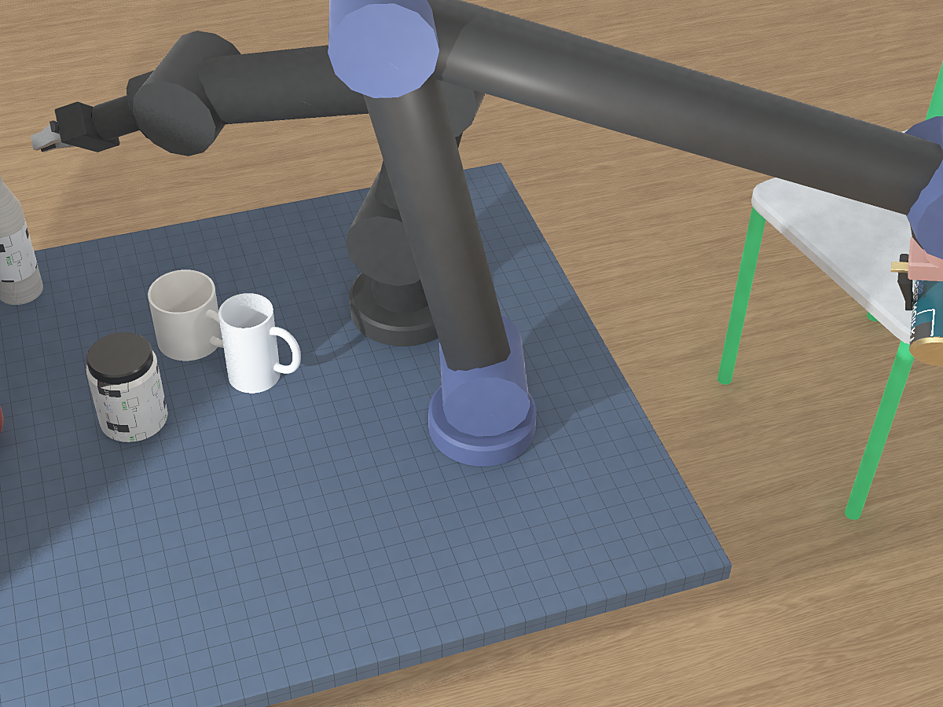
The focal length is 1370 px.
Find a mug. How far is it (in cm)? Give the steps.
Position in the image: (253, 343)
Edge pixels: (253, 294), (268, 388)
Span in the image = sqrt((268 - 253)^2 + (388 - 294)^2) = 95 px
Actual span ≈ 12.0 cm
Depth = focal length * actual span / span in the image = 1370 * 12.0 / 95 = 173.1 cm
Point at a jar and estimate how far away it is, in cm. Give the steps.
Position in the image: (126, 386)
Edge pixels: (113, 333), (140, 440)
Span in the image = sqrt((140 - 113)^2 + (440 - 333)^2) = 110 px
Actual span ≈ 13.3 cm
Depth = focal length * actual span / span in the image = 1370 * 13.3 / 110 = 165.6 cm
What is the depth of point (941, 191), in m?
1.316
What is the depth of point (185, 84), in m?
1.657
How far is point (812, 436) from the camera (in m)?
2.575
